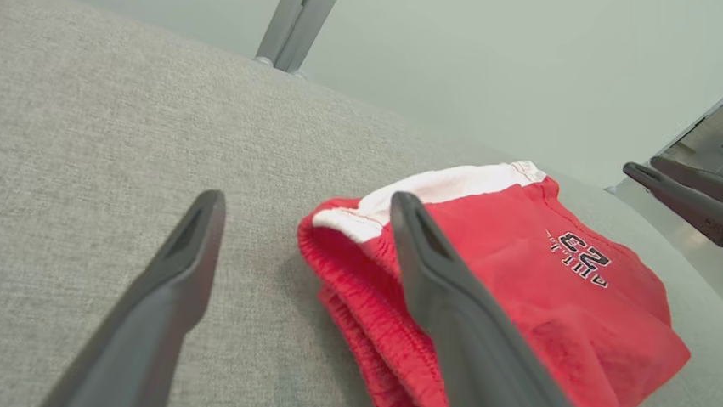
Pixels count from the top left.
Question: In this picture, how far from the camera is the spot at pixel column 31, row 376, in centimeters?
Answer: About 10.8 cm from the camera.

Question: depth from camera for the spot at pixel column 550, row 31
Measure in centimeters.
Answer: Maybe 74.4 cm.

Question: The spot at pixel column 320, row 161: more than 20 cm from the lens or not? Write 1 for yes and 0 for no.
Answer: 1

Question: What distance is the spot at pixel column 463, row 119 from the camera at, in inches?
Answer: 33.3 in, roughly.

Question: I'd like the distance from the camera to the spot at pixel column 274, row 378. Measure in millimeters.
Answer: About 152 mm from the camera.

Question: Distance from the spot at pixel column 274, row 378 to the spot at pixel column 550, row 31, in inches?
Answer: I'd say 30.7 in.

